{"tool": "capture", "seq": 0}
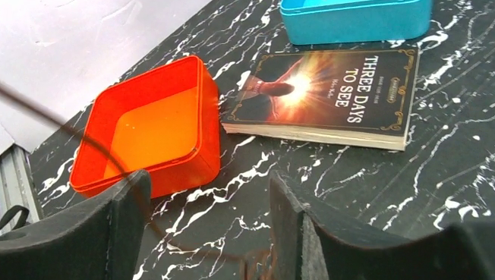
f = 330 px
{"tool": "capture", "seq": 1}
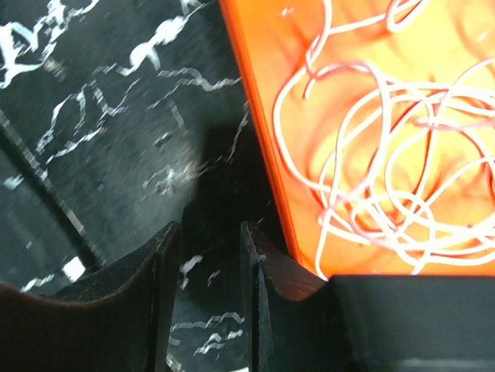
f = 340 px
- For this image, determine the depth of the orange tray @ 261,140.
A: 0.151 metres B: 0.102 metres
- A
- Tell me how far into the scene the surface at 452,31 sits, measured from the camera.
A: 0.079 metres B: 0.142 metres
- B
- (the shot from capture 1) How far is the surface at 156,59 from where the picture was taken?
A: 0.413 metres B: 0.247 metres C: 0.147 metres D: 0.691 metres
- C
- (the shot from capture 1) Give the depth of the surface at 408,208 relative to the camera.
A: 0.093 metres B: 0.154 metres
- B
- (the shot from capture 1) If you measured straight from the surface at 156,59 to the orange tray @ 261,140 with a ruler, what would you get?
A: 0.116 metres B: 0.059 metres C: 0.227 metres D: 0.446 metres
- B
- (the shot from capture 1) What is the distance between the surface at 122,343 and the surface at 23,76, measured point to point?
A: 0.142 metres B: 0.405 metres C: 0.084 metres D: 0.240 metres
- A
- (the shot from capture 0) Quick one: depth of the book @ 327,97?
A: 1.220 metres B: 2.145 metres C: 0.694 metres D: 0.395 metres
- D
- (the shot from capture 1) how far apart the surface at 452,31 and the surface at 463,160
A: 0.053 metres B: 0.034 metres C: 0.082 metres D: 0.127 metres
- A
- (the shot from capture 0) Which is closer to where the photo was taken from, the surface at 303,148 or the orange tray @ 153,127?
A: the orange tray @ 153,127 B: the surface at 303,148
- B
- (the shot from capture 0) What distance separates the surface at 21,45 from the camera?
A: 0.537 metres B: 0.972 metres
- A
